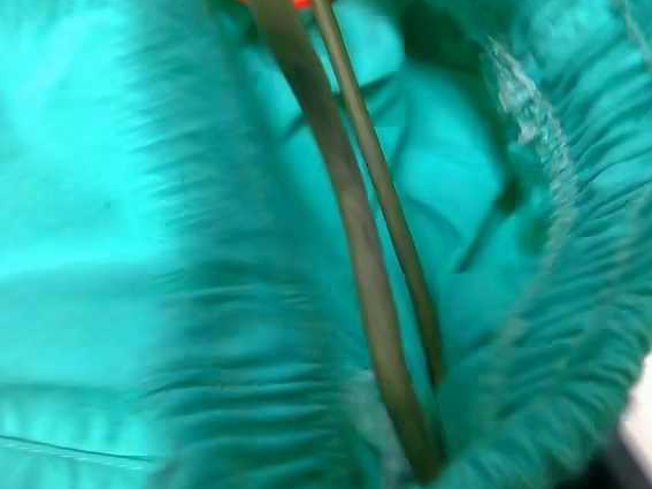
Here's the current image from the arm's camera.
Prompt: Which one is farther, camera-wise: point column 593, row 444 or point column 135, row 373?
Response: point column 135, row 373

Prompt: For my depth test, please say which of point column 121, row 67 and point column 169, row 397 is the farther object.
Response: point column 121, row 67

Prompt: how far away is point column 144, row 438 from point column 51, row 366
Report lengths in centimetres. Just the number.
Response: 3

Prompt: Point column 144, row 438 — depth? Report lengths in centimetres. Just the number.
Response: 8

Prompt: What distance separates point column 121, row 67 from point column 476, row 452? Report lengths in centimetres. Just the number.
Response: 12

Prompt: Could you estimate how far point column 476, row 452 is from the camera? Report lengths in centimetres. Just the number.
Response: 8

